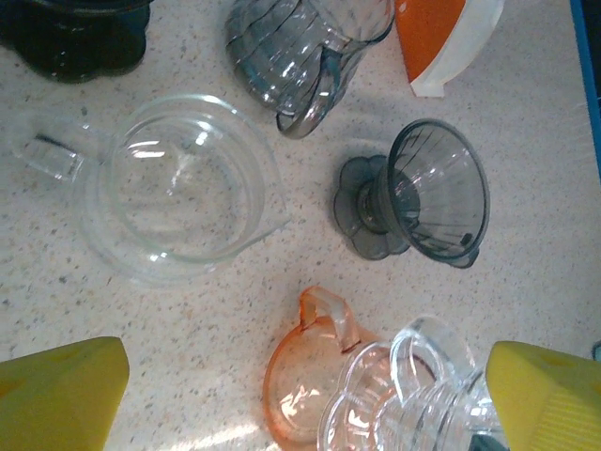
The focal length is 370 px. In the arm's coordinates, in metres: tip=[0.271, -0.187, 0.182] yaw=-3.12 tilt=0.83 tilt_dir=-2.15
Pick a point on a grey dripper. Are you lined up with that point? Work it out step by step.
Grey dripper: pixel (437, 188)
Going straight down, the gripper lands at: (169, 317)
Error right in the image ≈ 0.199 m
Error up in the image ≈ 0.103 m
Image right, in the arm's axes = (cos(yaw), sin(yaw)) = (cos(-3.12), sin(-3.12)) = (-1.000, -0.022)
Image up, in the arm's axes = (-sin(yaw), cos(yaw)) = (0.022, -1.000)
Move = error right × image right + error up × image up = 0.199 × (-1.000, -0.022) + 0.103 × (0.022, -1.000) = (-0.197, -0.107) m
New position = tip + move = (0.271, -0.187) + (-0.197, -0.107) = (0.074, -0.294) m
Length of the move = √((-0.197)² + (-0.107)²) = 0.224 m
Lined up (within 0.02 m)? 0.224 ≥ 0.02, so no
